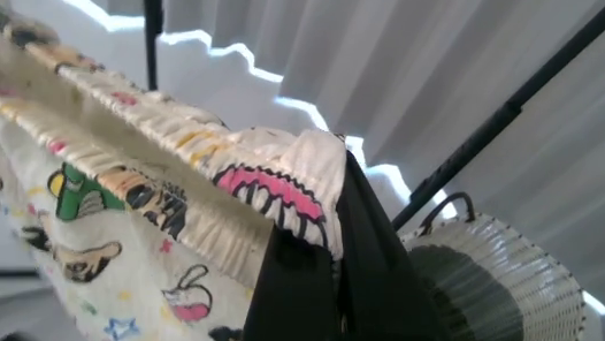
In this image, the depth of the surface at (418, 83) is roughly 118.0 centimeters.
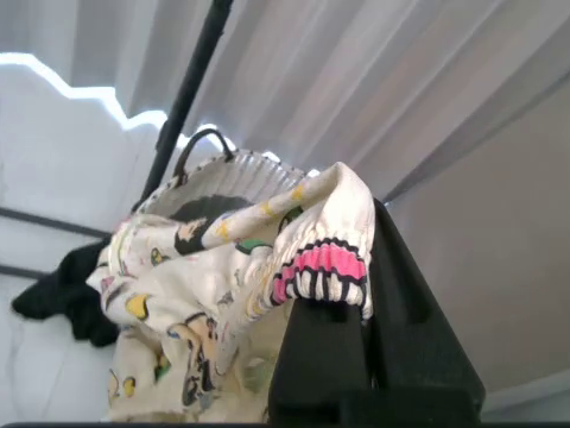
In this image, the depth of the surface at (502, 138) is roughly 118.3 centimeters.
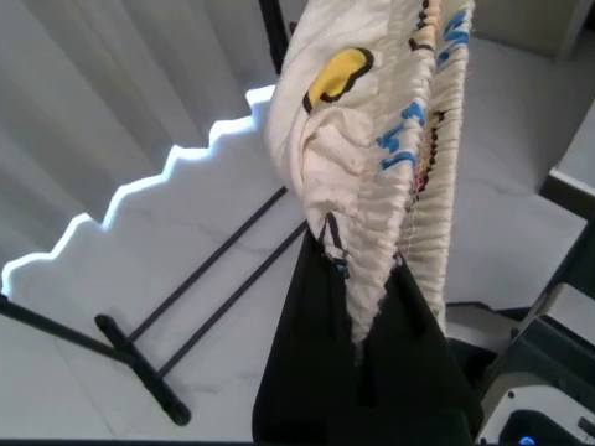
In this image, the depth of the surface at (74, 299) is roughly 119.0 centimeters.
